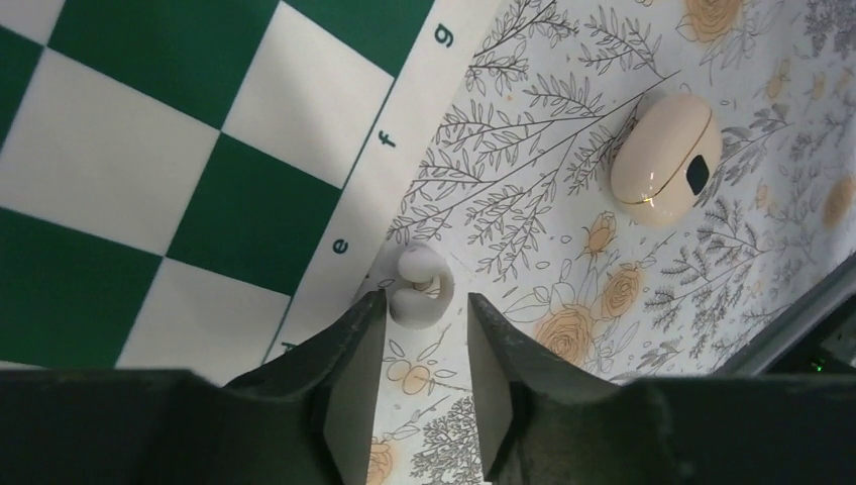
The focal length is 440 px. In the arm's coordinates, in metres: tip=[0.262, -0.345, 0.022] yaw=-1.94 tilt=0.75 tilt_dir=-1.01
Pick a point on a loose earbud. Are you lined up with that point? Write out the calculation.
Loose earbud: at (419, 283)
Where the gripper would land if lowered vertically: (419, 298)
Error right in the image ≈ 0.003 m
Error up in the image ≈ 0.004 m
Image right, in the arm's axes = (cos(yaw), sin(yaw)) = (cos(-1.94), sin(-1.94)) = (-0.361, -0.933)
Image up, in the arm's axes = (-sin(yaw), cos(yaw)) = (0.933, -0.361)
Move = error right × image right + error up × image up = 0.003 × (-0.361, -0.933) + 0.004 × (0.933, -0.361) = (0.003, -0.004) m
Target = tip + move = (0.262, -0.345) + (0.003, -0.004) = (0.265, -0.349) m
Distance to move = √(0.003² + (-0.004)²) = 0.005 m
Lined up (within 0.02 m)? 0.005 < 0.02, so yes
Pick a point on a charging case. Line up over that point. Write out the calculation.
Charging case: at (664, 162)
Where the gripper would land if lowered vertically: (419, 298)
Error right in the image ≈ 0.100 m
Error up in the image ≈ 0.044 m
Image right, in the arm's axes = (cos(yaw), sin(yaw)) = (cos(-1.94), sin(-1.94)) = (-0.361, -0.933)
Image up, in the arm's axes = (-sin(yaw), cos(yaw)) = (0.933, -0.361)
Move = error right × image right + error up × image up = 0.100 × (-0.361, -0.933) + 0.044 × (0.933, -0.361) = (0.005, -0.109) m
Target = tip + move = (0.262, -0.345) + (0.005, -0.109) = (0.267, -0.454) m
Distance to move = √(0.005² + (-0.109)²) = 0.109 m
Lined up before moving (within 0.02 m)? 0.109 ≥ 0.02, so no
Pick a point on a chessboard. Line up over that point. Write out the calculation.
Chessboard: at (151, 152)
Where the gripper would land if lowered vertically: (419, 298)
Error right in the image ≈ -0.073 m
Error up in the image ≈ 0.052 m
Image right, in the arm's axes = (cos(yaw), sin(yaw)) = (cos(-1.94), sin(-1.94)) = (-0.361, -0.933)
Image up, in the arm's axes = (-sin(yaw), cos(yaw)) = (0.933, -0.361)
Move = error right × image right + error up × image up = -0.073 × (-0.361, -0.933) + 0.052 × (0.933, -0.361) = (0.075, 0.049) m
Target = tip + move = (0.262, -0.345) + (0.075, 0.049) = (0.337, -0.296) m
Distance to move = √(0.075² + 0.049²) = 0.090 m
Lined up before moving (within 0.02 m)? 0.090 ≥ 0.02, so no
